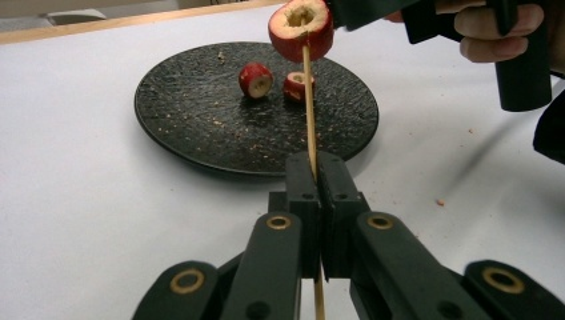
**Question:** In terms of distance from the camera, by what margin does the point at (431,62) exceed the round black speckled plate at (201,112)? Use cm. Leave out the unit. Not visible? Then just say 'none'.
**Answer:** 16.0

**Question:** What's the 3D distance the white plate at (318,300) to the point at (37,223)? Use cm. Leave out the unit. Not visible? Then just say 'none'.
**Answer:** none

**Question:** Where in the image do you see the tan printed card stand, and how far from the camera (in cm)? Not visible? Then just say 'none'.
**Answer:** none

